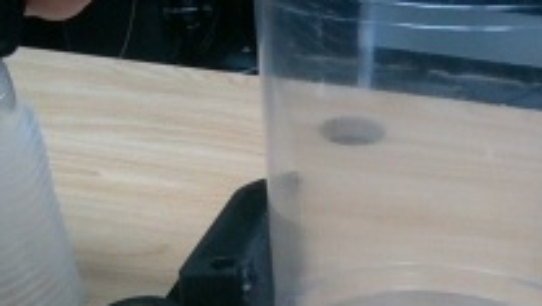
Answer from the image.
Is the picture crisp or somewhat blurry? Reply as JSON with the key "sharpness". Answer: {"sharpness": "somewhat blurry"}
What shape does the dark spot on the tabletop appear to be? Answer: A flattened oval
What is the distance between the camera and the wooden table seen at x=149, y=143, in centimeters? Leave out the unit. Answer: 40.9
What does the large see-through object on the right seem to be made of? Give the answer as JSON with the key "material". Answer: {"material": "clear plastic"}
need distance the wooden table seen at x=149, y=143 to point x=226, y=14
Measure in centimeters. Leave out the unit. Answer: 175.3
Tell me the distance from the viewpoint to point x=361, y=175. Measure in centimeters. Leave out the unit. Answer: 6.9
